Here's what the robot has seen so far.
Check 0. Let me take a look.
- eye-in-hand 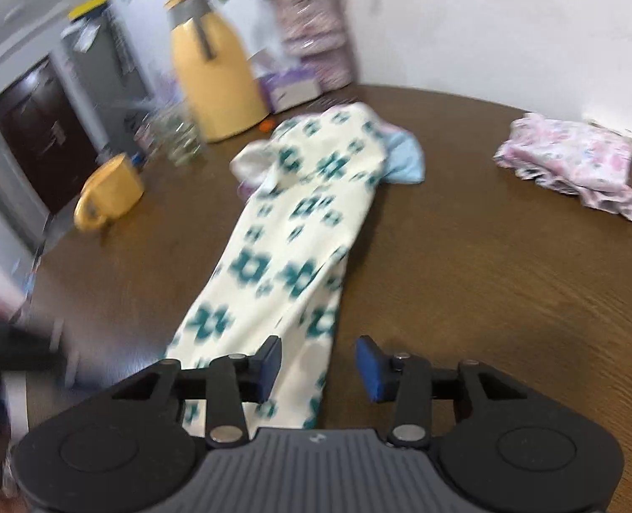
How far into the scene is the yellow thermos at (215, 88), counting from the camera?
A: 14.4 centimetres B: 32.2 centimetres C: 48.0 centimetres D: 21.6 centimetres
C

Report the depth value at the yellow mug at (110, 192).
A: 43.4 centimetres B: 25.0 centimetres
A

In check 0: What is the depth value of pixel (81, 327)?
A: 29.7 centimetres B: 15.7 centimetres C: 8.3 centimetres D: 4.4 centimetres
A

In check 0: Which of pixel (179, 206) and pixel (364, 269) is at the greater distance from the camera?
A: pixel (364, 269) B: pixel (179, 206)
B

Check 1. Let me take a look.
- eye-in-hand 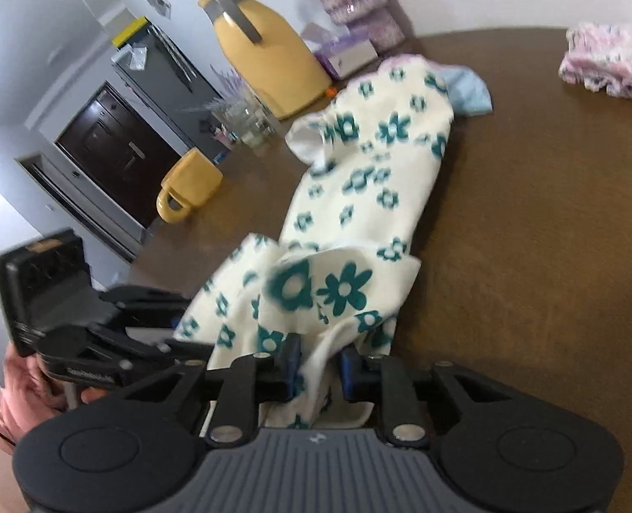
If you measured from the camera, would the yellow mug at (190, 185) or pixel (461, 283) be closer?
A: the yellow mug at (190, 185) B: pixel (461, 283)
B

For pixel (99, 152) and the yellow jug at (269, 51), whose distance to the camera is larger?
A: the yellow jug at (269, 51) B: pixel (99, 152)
B

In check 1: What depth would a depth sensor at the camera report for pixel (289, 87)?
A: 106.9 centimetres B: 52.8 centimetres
B

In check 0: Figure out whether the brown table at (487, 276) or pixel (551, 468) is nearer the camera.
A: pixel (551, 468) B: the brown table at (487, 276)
A

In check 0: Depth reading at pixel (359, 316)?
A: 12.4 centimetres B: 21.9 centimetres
B

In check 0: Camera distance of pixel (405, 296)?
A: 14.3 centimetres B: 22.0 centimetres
B

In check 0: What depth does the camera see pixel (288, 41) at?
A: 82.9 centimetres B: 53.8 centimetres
B

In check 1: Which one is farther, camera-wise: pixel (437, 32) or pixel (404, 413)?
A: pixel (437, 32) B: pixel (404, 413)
A

